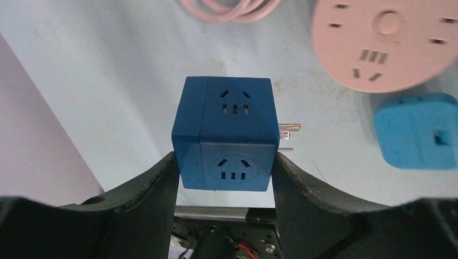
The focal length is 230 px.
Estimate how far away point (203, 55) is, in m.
0.252
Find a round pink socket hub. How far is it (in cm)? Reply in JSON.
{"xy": [385, 41], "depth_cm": 16.4}
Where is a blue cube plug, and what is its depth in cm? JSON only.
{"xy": [224, 131], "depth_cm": 12.5}
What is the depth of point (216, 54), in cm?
24.7
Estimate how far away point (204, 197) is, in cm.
36.3
